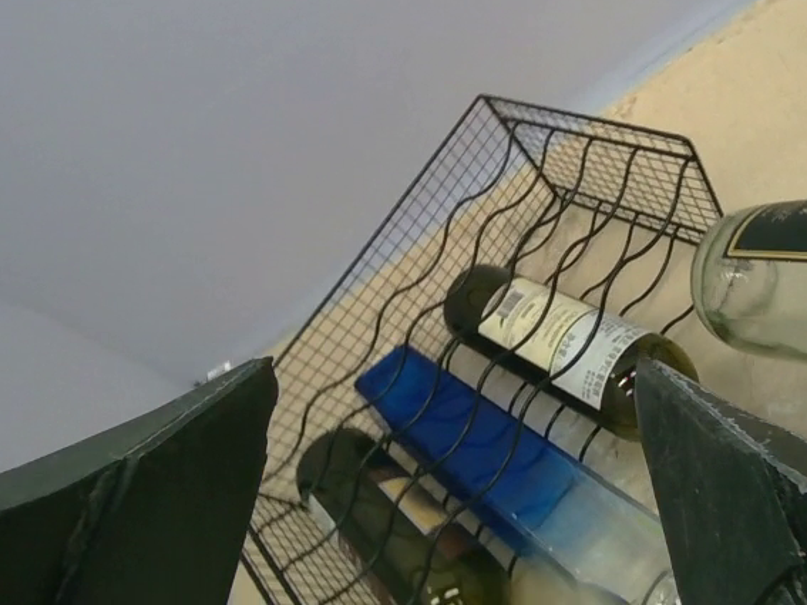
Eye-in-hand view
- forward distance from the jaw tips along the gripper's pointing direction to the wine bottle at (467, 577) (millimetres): 30
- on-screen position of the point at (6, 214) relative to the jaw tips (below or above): above
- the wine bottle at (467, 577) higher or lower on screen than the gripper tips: lower
